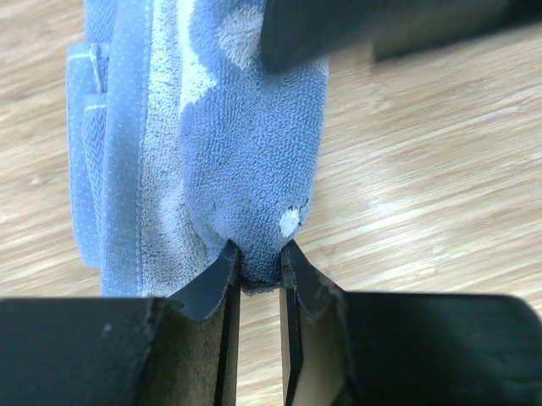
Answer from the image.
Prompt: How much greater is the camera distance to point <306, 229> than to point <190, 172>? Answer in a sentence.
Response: From the viewpoint, point <306, 229> is farther than point <190, 172> by approximately 1.8 in.

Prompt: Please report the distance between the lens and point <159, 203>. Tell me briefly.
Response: Point <159, 203> appears at a camera distance of 5.2 in.

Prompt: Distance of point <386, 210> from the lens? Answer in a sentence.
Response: The distance from the camera to point <386, 210> comes out to 6.6 in.

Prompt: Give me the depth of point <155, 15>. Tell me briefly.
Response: Point <155, 15> appears at a camera distance of 4.9 in.

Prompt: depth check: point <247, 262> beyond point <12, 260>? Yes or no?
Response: no

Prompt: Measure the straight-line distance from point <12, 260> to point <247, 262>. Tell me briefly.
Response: Between point <12, 260> and point <247, 262>, the distance is 5.1 in.

